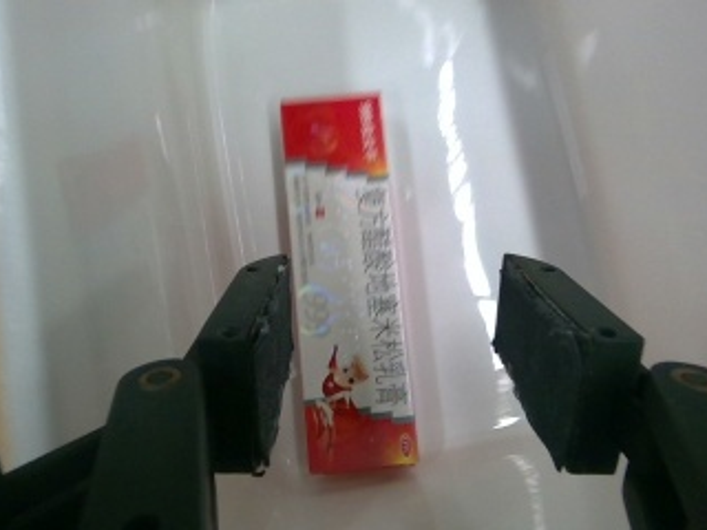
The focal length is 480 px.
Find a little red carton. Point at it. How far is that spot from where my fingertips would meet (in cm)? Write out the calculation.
Where the fingertips would meet: at (392, 292), depth: about 11.2 cm
Little red carton: at (350, 283), depth: about 18.2 cm
Ahead = object depth - fingertip depth = 18.2 - 11.2 = 7.0 cm
Right of the fingertips: about -1.1 cm
Down from the fingertips: about 0.1 cm
Straight-line distance = sqrt(ahead^2 + right^2 + down^2) = sqrt(7.0^2 + (-1.1)^2 + 0.1^2) = 7.1 cm
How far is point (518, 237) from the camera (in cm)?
21.2
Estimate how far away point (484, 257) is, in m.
0.21
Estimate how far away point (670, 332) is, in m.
0.21
